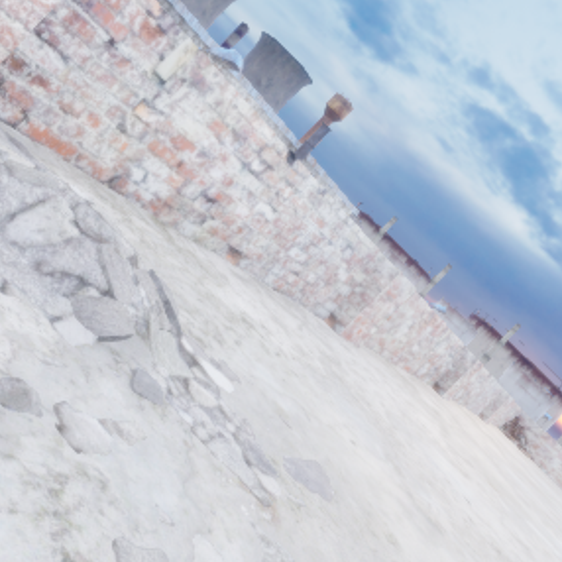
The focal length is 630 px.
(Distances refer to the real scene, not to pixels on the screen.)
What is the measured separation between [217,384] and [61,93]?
4.83 feet

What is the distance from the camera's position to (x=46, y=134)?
9.02ft

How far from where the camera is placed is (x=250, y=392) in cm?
228

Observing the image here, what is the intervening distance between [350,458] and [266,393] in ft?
1.62

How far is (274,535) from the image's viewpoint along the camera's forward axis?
153 cm

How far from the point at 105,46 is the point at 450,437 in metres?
4.90

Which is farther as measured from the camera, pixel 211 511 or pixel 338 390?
pixel 338 390

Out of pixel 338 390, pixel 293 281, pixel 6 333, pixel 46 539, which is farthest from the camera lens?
pixel 293 281

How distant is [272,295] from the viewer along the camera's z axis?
450 centimetres

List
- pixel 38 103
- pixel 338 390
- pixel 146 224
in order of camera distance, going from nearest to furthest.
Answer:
pixel 38 103, pixel 146 224, pixel 338 390

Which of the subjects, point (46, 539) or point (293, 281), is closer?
point (46, 539)

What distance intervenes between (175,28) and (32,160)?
875mm

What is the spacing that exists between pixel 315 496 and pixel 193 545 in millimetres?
786

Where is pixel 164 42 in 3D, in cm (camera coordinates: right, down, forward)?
(-52, -108, 277)

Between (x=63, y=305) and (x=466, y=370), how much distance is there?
8602 millimetres

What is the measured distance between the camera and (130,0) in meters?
2.55

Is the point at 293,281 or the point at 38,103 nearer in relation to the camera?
the point at 38,103

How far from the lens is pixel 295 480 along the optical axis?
6.29ft

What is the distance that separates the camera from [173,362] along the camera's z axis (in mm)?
1883

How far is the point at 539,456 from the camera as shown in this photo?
16794 millimetres

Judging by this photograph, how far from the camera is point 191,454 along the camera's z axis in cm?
153

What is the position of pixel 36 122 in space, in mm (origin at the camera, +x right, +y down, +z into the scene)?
(-1032, -682, 2681)

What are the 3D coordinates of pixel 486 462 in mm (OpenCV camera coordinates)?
(2214, 1918, 6789)
